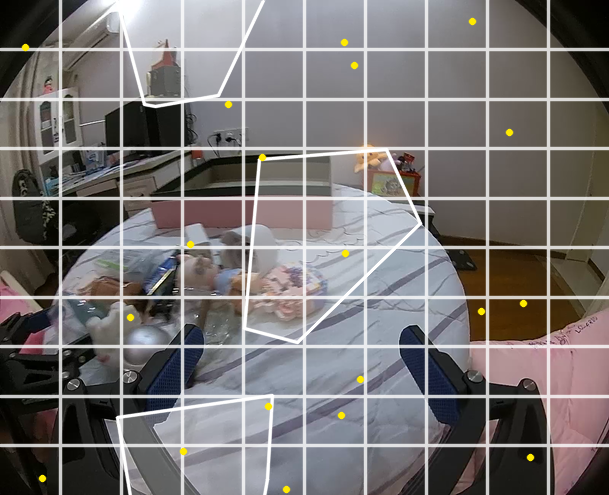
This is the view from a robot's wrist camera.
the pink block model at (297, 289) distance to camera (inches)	7
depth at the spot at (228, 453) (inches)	4
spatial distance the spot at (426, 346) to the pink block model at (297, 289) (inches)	4
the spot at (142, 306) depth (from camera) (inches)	7
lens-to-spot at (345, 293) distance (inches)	8
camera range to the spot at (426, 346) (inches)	3
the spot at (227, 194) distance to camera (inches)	11
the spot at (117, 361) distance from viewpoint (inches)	4
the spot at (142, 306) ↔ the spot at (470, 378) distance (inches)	9
